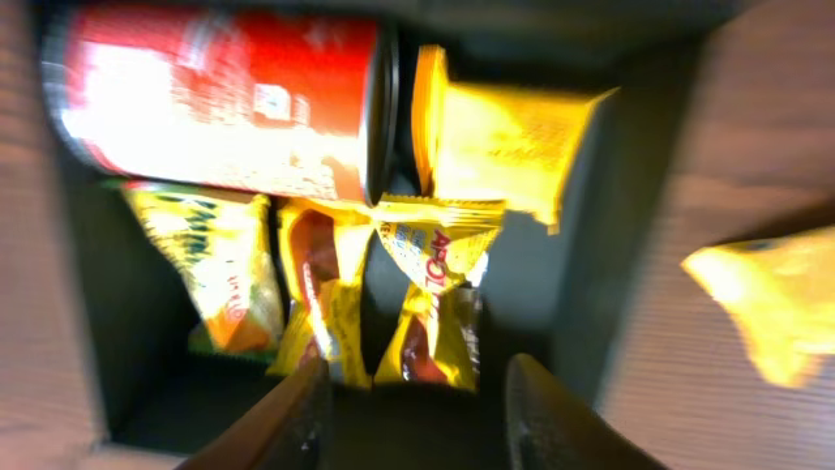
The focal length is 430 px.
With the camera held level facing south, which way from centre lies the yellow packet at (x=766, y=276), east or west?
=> west
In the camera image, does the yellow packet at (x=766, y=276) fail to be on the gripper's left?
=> yes
